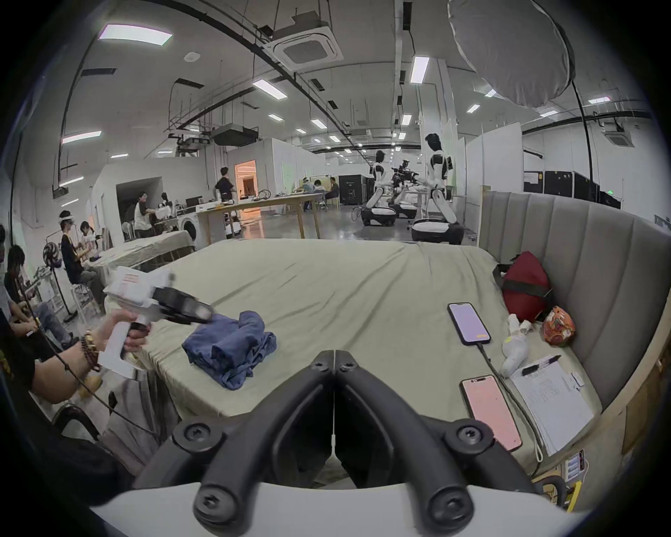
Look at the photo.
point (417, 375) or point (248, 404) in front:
point (248, 404)
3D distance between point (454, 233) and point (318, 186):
540.0 cm
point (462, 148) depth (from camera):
309.9 cm
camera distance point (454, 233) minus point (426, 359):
182.7 cm
